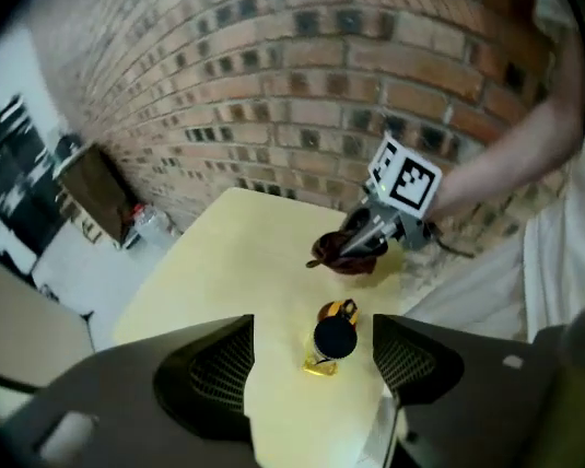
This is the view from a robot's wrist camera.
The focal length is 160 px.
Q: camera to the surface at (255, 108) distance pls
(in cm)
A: 34.9 centimetres
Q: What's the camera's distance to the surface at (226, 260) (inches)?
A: 15.7 inches
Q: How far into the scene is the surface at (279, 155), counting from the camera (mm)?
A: 430 millimetres
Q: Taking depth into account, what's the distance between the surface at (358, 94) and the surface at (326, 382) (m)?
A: 0.530 metres
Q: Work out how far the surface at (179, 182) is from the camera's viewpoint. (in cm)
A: 77.3 centimetres
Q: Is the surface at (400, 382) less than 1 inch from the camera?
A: no
